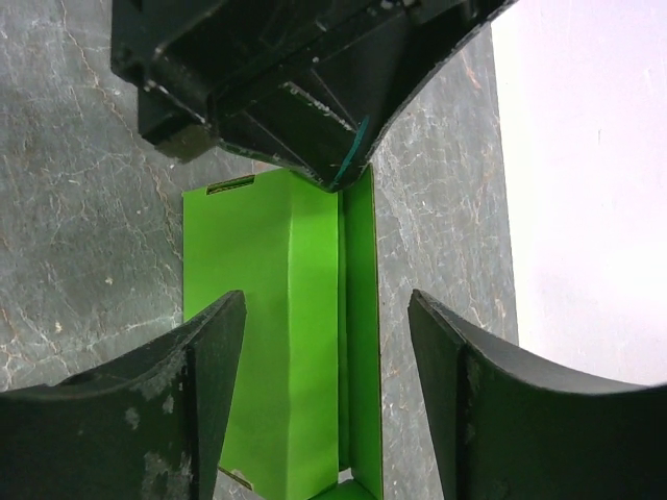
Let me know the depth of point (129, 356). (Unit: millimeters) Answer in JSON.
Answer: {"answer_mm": 90}
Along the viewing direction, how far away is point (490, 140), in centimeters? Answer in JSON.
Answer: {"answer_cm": 49.6}
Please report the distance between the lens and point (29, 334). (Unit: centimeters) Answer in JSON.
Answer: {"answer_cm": 15.6}
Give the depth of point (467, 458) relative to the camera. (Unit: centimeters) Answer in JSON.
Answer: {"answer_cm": 9.1}
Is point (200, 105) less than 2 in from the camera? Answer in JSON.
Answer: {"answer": false}
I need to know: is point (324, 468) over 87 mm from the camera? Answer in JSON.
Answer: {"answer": true}
